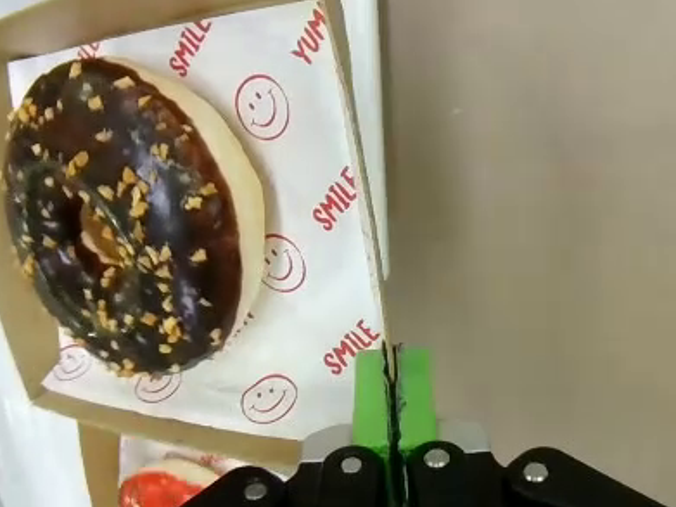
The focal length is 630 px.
Query: I need to know if the shallow brown cardboard carton at [140, 9] is closer than 22 cm to the camera. Answer yes or no.
Result: Yes.
Query: How far does the camera sit from the point at [516, 424]?
Result: 29.2 cm.
Query: Find the distance between the point at [37, 142] and the camera.
Result: 16.1 cm.
